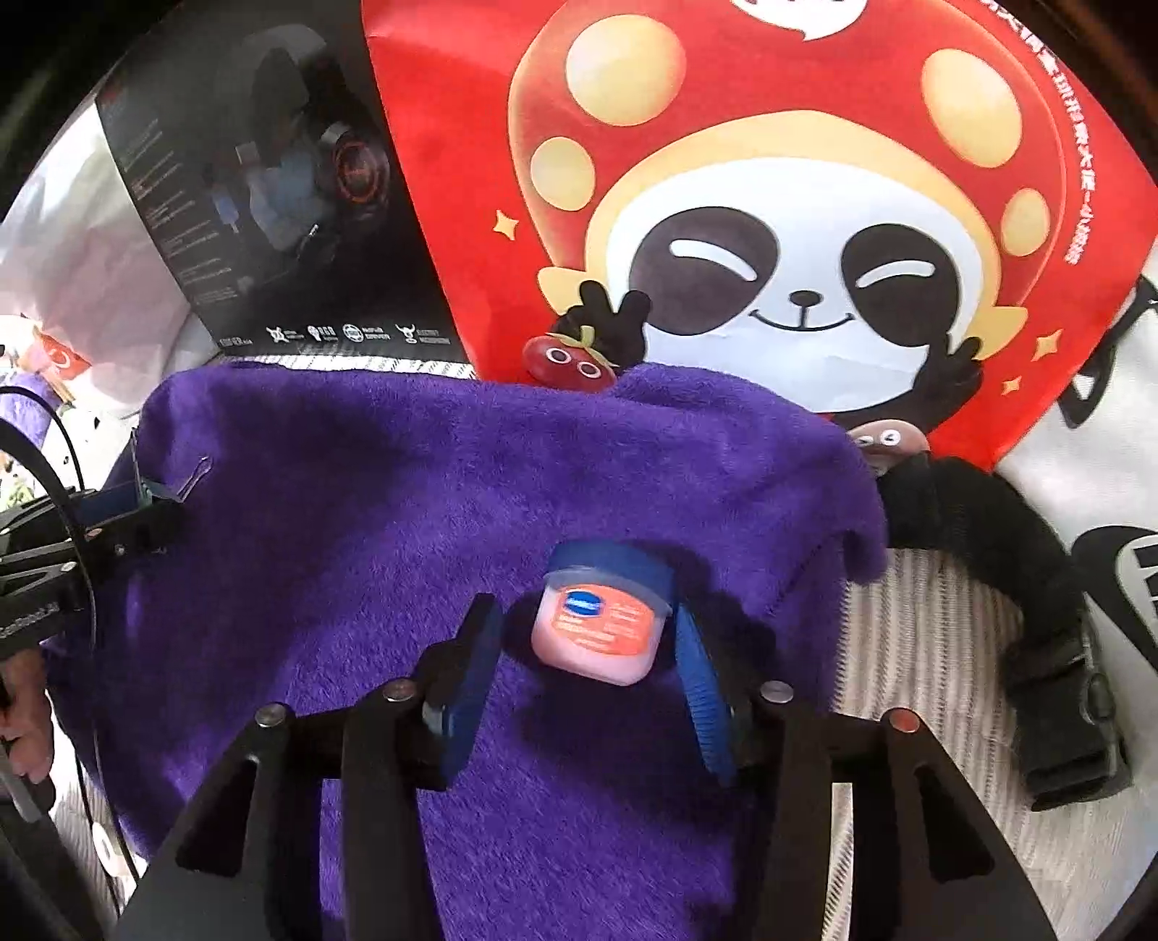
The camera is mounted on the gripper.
> Tell me how far it is between the black strap near [947, 504] and the small lip balm jar near [605, 606].
Approximately 4.8 inches.
> narrower than 2 inches, the small lip balm jar near [605, 606]?
Yes.
> Depth reading at the black strap near [947, 504]?
Approximately 4.6 inches.
> What is the distance between the camera and the towel near [355, 507]?
Approximately 5.9 inches.
> I want to know how far the small lip balm jar near [605, 606] is from the camera.
Approximately 4.3 inches.
